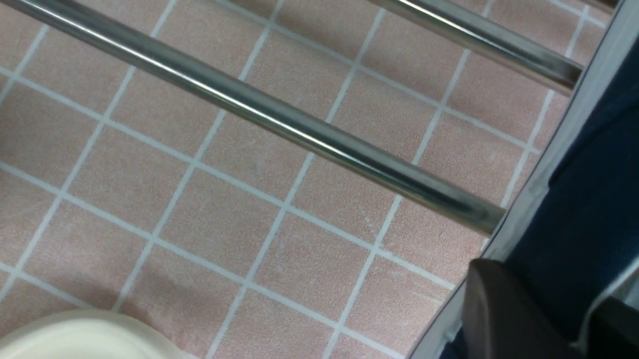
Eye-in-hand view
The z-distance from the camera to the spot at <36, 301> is 20.3 centimetres.
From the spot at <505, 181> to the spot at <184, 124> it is 15.7 centimetres.
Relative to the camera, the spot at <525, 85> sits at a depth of 22.7 centimetres.
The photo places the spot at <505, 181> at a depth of 22.1 centimetres.
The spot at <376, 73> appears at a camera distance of 22.4 centimetres.
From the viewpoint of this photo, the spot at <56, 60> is 21.8 centimetres away.
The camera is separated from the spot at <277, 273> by 20.9 centimetres.
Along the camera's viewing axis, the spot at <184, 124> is 21.7 centimetres out.
